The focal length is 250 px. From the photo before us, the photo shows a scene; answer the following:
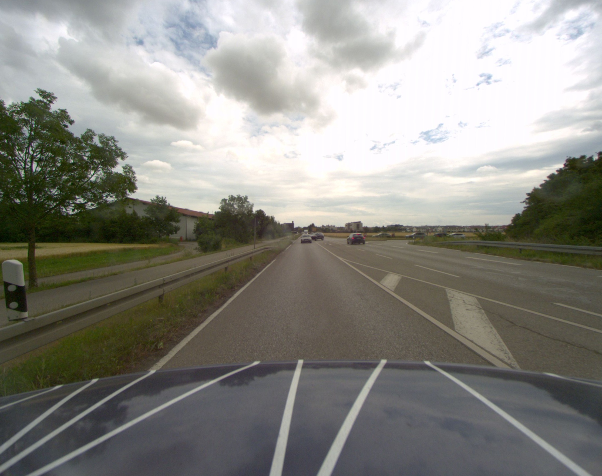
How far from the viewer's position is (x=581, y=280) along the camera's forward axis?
296 inches

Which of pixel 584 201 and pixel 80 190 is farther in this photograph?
pixel 584 201

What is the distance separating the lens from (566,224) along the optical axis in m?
16.0

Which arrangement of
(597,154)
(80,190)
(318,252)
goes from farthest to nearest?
1. (597,154)
2. (318,252)
3. (80,190)

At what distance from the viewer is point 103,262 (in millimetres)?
18932

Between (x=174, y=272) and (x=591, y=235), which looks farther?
(x=591, y=235)

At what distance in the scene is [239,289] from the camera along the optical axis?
741 cm

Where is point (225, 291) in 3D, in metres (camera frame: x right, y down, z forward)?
(-2.07, 1.46, 6.74)

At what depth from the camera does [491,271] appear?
9.65 metres

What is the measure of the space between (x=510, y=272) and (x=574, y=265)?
299 cm

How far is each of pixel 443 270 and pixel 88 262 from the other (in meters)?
25.0

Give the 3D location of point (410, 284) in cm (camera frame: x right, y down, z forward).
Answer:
(337, 143, 757)

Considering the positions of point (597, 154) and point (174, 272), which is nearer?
point (174, 272)

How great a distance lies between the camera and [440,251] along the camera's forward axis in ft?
59.5

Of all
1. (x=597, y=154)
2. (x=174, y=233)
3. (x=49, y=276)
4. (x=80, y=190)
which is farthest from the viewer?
(x=174, y=233)

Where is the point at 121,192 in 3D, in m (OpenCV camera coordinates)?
(-7.29, -1.84, 9.96)

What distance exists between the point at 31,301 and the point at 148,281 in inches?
126

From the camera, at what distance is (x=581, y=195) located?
14.8 metres

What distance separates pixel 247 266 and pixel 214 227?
50.5 m

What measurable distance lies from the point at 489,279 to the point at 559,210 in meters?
15.7

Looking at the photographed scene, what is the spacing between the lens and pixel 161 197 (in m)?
46.4

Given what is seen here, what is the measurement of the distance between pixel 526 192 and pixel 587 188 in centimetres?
1755

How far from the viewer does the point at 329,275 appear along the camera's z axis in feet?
31.0
